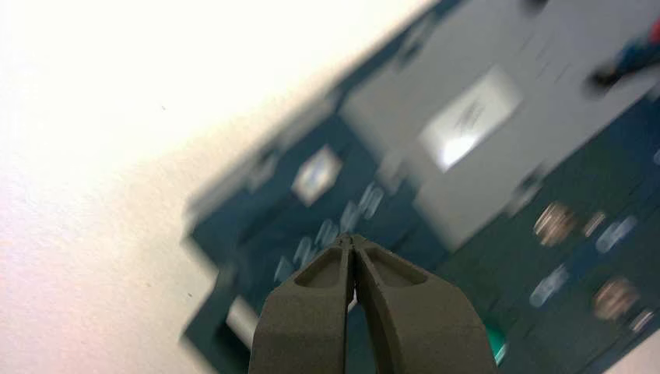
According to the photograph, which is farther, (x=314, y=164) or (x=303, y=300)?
(x=314, y=164)

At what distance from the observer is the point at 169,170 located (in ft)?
0.836

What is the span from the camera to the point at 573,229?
0.569 ft

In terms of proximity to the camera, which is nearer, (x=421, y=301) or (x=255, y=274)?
(x=421, y=301)

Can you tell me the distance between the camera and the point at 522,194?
0.170 m

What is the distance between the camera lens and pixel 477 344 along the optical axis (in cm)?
6.9

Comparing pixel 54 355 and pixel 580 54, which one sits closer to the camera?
pixel 580 54

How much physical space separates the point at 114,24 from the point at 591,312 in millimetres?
358

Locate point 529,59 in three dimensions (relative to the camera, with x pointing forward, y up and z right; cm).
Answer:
(17.1, 6.7, 10.3)

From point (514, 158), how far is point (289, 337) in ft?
0.490

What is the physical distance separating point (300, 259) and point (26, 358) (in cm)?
26.0

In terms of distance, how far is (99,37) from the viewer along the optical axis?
0.245m

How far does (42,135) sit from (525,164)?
0.327m

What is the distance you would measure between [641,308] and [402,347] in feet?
0.632

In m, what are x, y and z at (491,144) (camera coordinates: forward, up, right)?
(0.168, 0.023, 0.081)

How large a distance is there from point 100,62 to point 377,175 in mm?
226

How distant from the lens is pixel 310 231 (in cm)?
16.8

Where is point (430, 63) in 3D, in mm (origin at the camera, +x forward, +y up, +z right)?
(169, 64, 51)

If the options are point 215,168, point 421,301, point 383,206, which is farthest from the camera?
point 215,168

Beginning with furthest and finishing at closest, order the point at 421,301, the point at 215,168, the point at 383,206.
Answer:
the point at 215,168 > the point at 383,206 > the point at 421,301

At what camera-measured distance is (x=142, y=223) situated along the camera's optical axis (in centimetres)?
25.9

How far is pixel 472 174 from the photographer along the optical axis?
6.64 inches

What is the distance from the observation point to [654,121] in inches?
6.91
